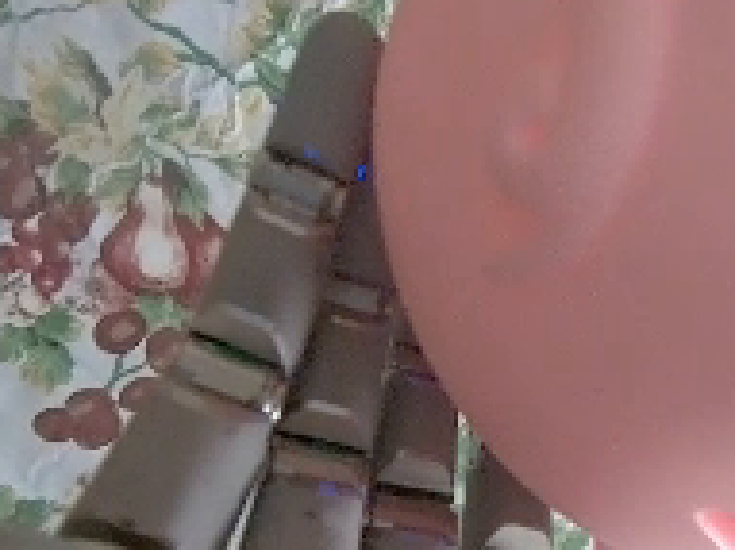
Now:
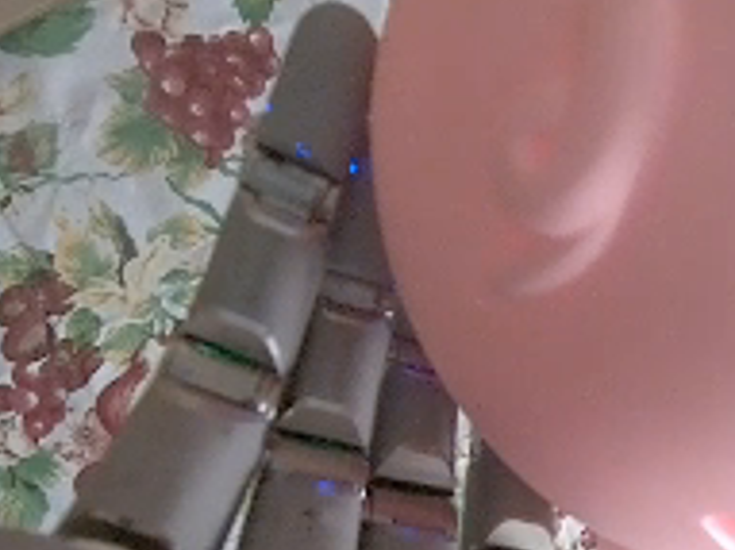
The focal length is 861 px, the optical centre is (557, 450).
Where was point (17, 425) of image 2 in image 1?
[27, 283]
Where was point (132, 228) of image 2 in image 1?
[102, 64]
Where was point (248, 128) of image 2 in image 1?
out of view
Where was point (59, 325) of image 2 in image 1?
[48, 176]
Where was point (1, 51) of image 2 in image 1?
out of view
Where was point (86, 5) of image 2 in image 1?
out of view
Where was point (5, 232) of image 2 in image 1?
out of view
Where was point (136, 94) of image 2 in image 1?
out of view
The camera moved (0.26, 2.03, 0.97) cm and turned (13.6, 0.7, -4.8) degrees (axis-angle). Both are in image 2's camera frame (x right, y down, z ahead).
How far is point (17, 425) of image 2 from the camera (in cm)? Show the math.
In image 1: (27, 283)
Lens distortion: small, but non-square pixels can throw off triangulation
Depth by eye ≈ 56.8 cm
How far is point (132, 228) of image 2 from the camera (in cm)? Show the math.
In image 1: (102, 64)
Lens distortion: small, but non-square pixels can throw off triangulation
Depth by eye ≈ 56.8 cm
